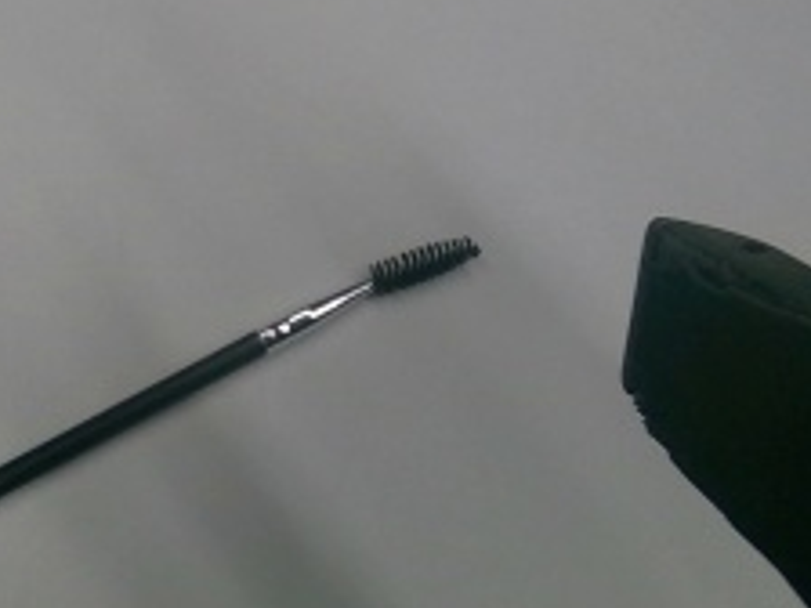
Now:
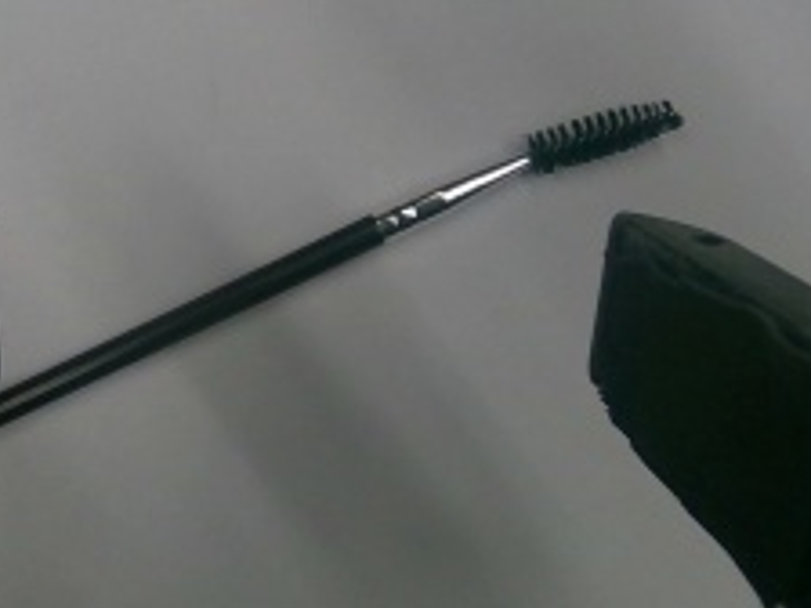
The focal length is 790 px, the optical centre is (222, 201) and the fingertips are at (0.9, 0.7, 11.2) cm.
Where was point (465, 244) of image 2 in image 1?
[325, 357]
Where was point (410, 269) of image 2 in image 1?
[284, 379]
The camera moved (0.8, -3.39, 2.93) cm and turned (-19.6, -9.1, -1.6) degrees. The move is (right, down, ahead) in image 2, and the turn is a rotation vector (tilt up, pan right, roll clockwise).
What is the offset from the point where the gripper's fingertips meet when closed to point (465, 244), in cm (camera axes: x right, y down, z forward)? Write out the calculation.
Match in image 1: (325, 357)
Lens distortion: small
Without the rotation = (325, 357) rotated by (19.6, 9.1, 1.6) degrees = (455, 89)
Parallax in y = 89 - 244 = -155 px
Pixels from centre = 89 - 201 = -112 px
Depth = (focal length * move down - pixels from centre * move ahead) / parallax = (790 * (-3.39) - (-112) * 2.93) / (-155) = (-2678.1 - (-328.16)) / (-155) = -2349.94 / (-155) = 15.2 cm
Right of the camera = (x - centre x) * depth / focal length = (465 - 222) * 15.2 / 790 = 4.7 cm
Down from the camera = (y - centre y) * depth / focal length = (244 - 201) * 15.2 / 790 = 0.8 cm
Offset = (right, down, depth) - fingertips = (4.7, 0.8, 15.2) - (0.9, 0.7, 11.2) = (3.8, 0.1, 4.0) cm
Would closing now pinch that exact spot? no
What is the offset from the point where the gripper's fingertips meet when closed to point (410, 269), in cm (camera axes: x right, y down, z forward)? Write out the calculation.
Match in image 1: (284, 379)
Lens distortion: small
Without the rotation = (284, 379) rotated by (19.6, 9.1, 1.6) degrees = (411, 109)
Parallax in y = 109 - 269 = -160 px
Pixels from centre = 109 - 201 = -92 px
Depth = (focal length * move down - pixels from centre * move ahead) / parallax = (790 * (-3.39) - (-92) * 2.93) / (-160) = (-2678.1 - (-269.56)) / (-160) = -2408.54 / (-160) = 15.1 cm
Right of the camera = (x - centre x) * depth / focal length = (410 - 222) * 15.1 / 790 = 3.6 cm
Down from the camera = (y - centre y) * depth / focal length = (269 - 201) * 15.1 / 790 = 1.3 cm
Offset = (right, down, depth) - fingertips = (3.6, 1.3, 15.1) - (0.9, 0.7, 11.2) = (2.7, 0.6, 3.9) cm
Would closing now pinch that exact spot? no
